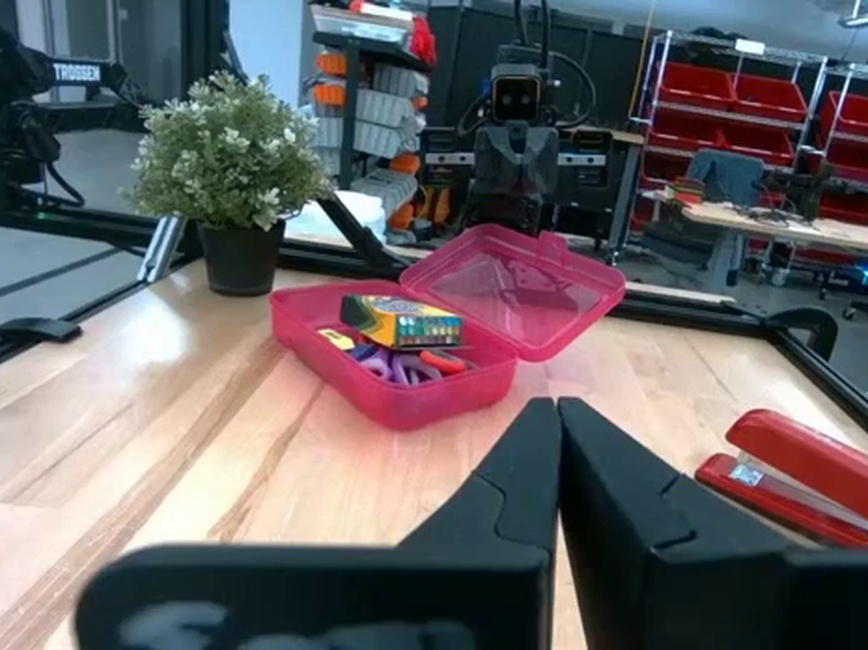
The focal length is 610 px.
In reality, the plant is 6 inches wide.
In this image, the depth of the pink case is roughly 24 inches.
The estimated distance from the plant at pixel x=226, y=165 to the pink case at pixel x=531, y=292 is 12 inches.
